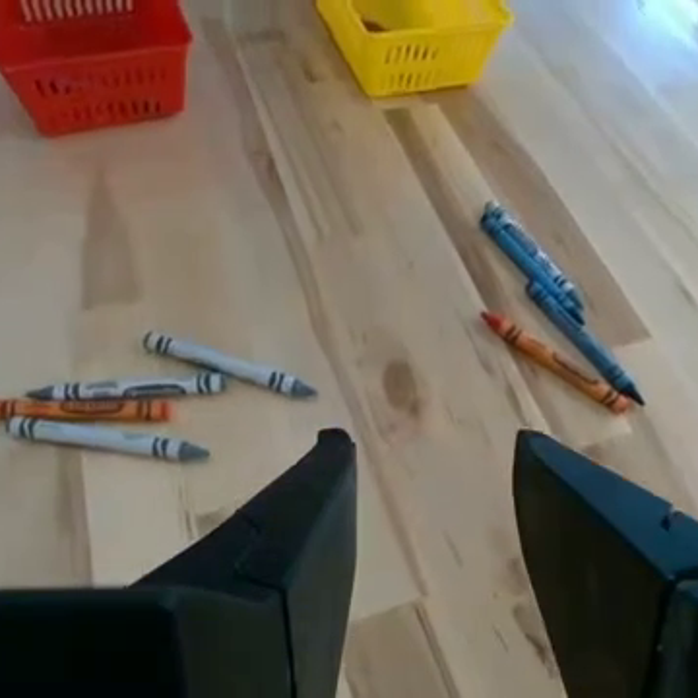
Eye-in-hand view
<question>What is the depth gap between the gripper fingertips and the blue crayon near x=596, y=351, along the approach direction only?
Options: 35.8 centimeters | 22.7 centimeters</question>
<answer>22.7 centimeters</answer>
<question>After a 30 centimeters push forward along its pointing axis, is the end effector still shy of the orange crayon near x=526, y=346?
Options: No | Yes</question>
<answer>No</answer>
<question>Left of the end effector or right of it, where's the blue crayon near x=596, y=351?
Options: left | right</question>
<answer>right</answer>
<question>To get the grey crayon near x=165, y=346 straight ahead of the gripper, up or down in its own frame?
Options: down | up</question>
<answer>down</answer>
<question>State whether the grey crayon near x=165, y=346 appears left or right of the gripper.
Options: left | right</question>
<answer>left</answer>
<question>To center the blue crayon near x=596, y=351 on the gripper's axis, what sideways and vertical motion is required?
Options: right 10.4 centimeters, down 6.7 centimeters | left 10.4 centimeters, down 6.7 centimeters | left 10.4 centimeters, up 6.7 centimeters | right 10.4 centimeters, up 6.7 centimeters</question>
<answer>right 10.4 centimeters, down 6.7 centimeters</answer>
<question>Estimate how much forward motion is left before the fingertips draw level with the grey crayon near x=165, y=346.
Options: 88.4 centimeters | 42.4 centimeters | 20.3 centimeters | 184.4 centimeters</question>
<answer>20.3 centimeters</answer>
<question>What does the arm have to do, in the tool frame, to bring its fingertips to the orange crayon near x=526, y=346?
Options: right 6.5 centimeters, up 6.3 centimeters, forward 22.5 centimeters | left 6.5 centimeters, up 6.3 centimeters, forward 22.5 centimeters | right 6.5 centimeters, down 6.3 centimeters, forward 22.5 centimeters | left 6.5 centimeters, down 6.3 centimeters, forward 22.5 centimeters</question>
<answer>right 6.5 centimeters, down 6.3 centimeters, forward 22.5 centimeters</answer>
